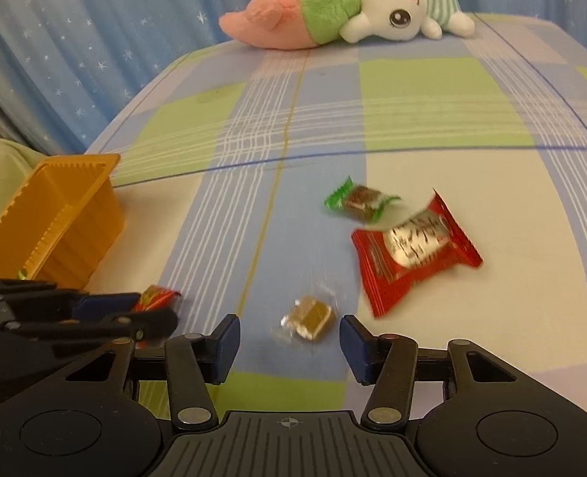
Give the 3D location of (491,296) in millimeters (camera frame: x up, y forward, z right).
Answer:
(-31, 154, 109)

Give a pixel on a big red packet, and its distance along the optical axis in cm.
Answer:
[412, 250], 15.6 cm

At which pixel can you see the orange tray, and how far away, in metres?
(51, 222), 0.336 metres

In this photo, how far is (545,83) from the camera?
24.4cm

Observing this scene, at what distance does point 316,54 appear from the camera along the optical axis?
1.298ft

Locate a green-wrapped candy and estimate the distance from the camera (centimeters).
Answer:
(362,199), 20.3 centimeters

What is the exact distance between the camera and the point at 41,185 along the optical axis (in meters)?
0.321

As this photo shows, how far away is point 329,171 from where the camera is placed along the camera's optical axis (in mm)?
246

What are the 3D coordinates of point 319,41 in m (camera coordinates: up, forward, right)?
(0.270, 0.388, 0.036)

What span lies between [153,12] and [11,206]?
1.871 ft

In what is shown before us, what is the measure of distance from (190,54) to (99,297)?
61.7 cm

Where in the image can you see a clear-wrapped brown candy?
(310,318)

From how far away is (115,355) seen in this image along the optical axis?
75 millimetres

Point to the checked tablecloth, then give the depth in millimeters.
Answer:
[419,109], 265 millimeters

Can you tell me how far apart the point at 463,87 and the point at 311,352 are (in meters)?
0.286

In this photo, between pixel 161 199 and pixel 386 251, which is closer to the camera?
pixel 386 251

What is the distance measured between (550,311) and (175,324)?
0.224 m

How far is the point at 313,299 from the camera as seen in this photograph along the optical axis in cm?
17.3

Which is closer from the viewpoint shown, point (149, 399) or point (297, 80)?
point (149, 399)

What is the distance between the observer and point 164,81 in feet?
1.722

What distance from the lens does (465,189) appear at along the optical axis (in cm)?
20.0
